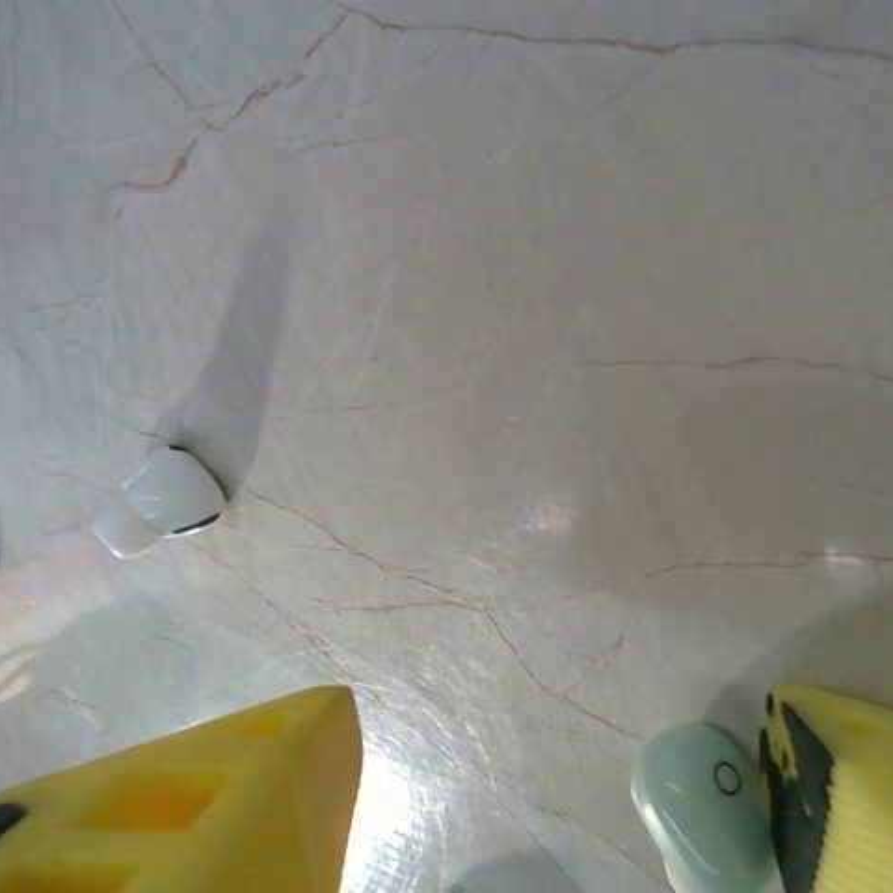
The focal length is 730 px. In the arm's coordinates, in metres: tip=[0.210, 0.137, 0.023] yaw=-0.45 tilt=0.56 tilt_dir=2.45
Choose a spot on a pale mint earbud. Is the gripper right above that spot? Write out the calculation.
Pale mint earbud: at (706, 804)
Spot straight below the gripper: (614, 661)
Error right in the picture ≈ 0.019 m
Error up in the picture ≈ -0.007 m
Picture right, in the arm's axes = (cos(yaw), sin(yaw)) = (cos(-0.45), sin(-0.45)) = (0.900, -0.435)
Picture up, in the arm's axes = (-sin(yaw), cos(yaw)) = (0.435, 0.900)
Move = error right × picture right + error up × picture up = 0.019 × (0.900, -0.435) + (-0.007) × (0.435, 0.900) = (0.014, -0.015) m
New position = tip + move = (0.210, 0.137) + (0.014, -0.015) = (0.224, 0.122) m
Distance to move = √(0.014² + (-0.015)²) = 0.021 m
Lined up (within 0.02 m)? 0.021 ≥ 0.02, so no
